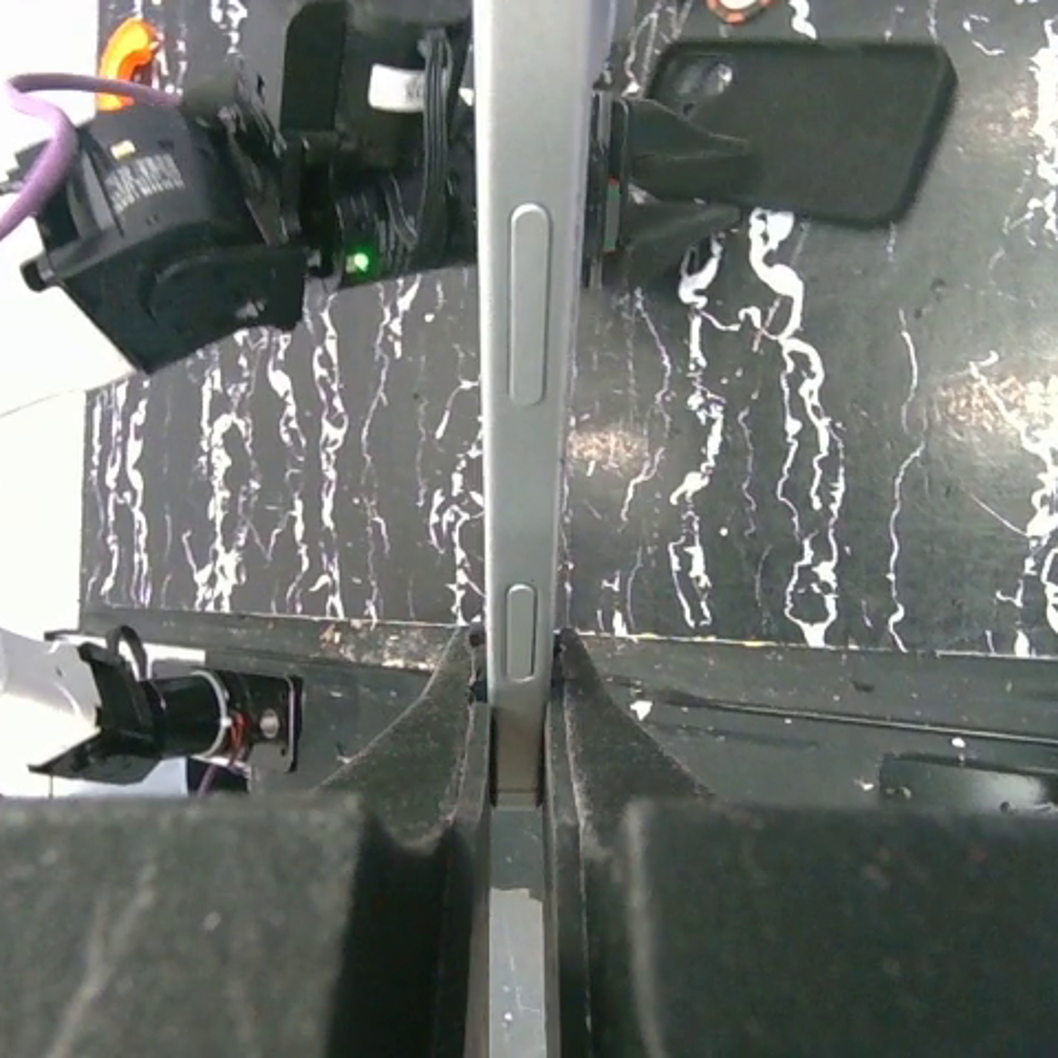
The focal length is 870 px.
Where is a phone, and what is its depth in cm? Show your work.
Position in the image: (829, 133)
Opposite edges: (799, 215), (803, 43)
Span in the image = sqrt((803 - 799)^2 + (215 - 43)^2) = 172 px
Physical span ≈ 8.3 cm
Depth = focal length * physical span / span in the image = 870 * 8.3 / 172 = 42.0 cm
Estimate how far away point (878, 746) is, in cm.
37.7
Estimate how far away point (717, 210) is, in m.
0.412
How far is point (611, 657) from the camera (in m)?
0.463
